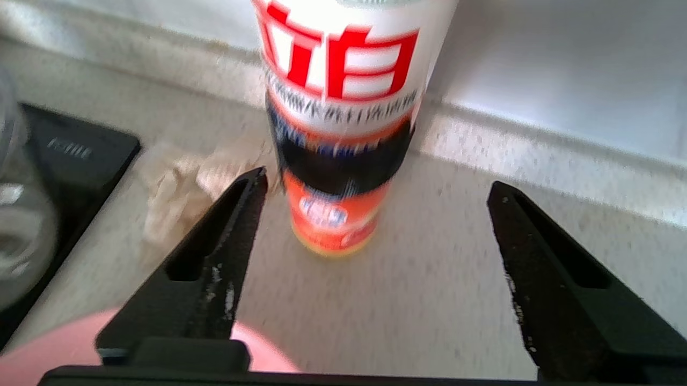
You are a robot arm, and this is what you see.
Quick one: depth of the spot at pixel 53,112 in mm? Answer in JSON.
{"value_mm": 242}
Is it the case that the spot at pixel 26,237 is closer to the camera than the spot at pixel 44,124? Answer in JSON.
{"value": true}
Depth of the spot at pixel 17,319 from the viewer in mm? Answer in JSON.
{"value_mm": 172}
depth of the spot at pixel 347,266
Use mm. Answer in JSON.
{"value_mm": 210}
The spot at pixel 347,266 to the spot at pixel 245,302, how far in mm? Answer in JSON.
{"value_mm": 61}
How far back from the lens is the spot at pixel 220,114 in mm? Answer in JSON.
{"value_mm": 252}
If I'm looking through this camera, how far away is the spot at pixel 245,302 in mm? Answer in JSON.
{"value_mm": 196}
